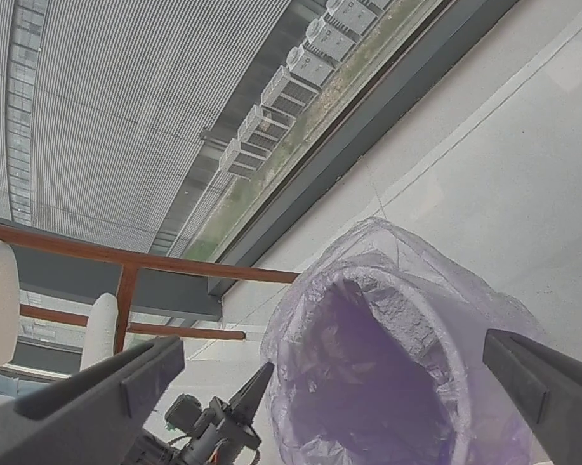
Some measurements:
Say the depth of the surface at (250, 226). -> 37.7 in.
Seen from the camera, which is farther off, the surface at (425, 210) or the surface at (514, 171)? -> The surface at (425, 210).
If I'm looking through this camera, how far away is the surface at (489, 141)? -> 16.4 in.
